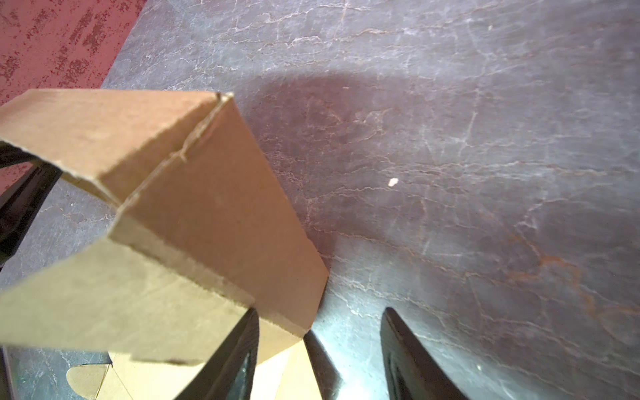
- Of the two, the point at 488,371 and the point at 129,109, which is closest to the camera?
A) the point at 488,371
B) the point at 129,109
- B) the point at 129,109
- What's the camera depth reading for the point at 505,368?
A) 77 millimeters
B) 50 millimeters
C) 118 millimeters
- C) 118 millimeters
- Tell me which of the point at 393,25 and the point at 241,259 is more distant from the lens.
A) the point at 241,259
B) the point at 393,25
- B) the point at 393,25
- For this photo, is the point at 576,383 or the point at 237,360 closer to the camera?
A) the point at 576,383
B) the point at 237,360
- B) the point at 237,360
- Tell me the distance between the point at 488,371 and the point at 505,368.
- 8 millimeters
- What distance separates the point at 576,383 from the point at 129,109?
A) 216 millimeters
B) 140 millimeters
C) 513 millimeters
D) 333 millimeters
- A) 216 millimeters
